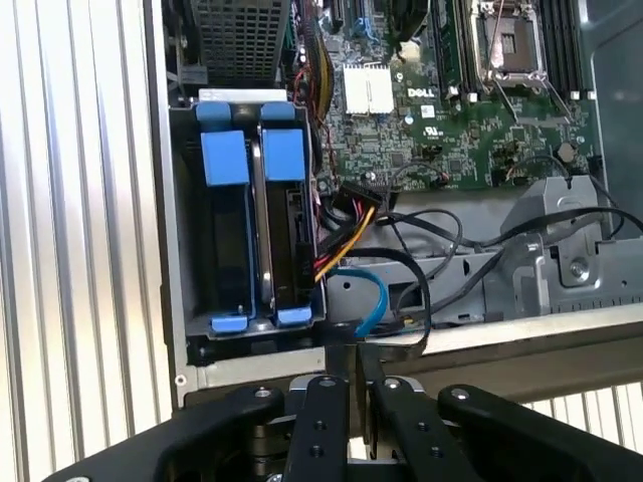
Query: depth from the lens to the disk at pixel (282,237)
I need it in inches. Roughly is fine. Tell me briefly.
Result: 8 inches or so.
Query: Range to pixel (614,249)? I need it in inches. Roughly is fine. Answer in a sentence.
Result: It's about 12 inches away.
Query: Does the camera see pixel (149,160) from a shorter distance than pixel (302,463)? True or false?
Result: false
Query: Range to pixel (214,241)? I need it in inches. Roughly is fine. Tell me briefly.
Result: Maybe 13 inches.
